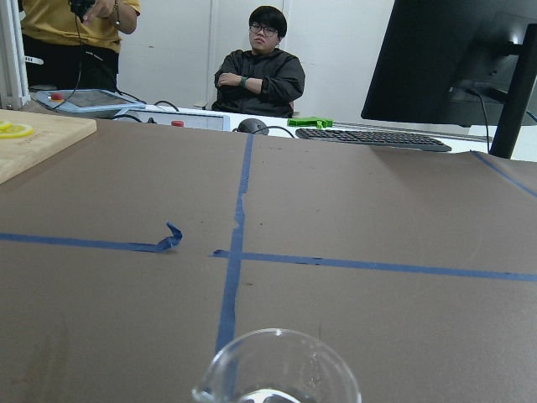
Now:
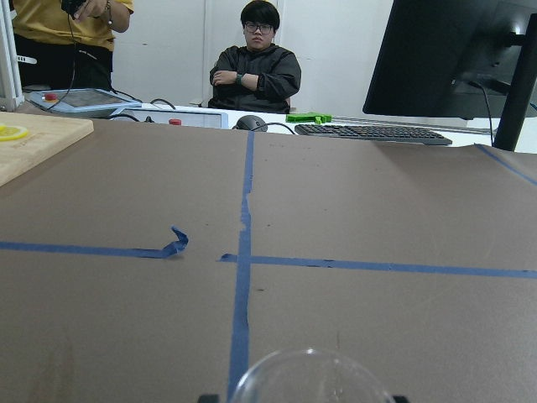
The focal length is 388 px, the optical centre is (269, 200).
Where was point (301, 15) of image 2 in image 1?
[306, 20]
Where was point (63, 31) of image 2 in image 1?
[70, 32]
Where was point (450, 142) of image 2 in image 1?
[450, 148]
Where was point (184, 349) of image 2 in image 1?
[172, 336]
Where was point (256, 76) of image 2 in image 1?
[260, 80]
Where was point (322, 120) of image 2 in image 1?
[323, 125]
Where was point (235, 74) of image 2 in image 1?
[239, 77]
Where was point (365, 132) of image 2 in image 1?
[365, 137]
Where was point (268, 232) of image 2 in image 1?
[261, 230]
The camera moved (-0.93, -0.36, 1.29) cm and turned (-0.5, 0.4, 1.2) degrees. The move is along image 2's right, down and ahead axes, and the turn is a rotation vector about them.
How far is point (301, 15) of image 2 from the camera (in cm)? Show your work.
Match in image 1: (306, 20)
Lens distortion: small
With the camera's turn undone = (306, 20) rotated by (0.5, -0.4, -1.2) degrees = (300, 15)
Parallax in x = 300 - 301 = -1 px, too small to triangulate
Depth by eye: about 233.8 cm
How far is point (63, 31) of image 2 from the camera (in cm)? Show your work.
Match in image 1: (70, 32)
Lens distortion: small
With the camera's turn undone = (70, 32) rotated by (0.5, -0.4, -1.2) degrees = (62, 32)
Parallax in x = 62 - 63 = -1 px, too small to triangulate
Depth by eye: about 148.0 cm
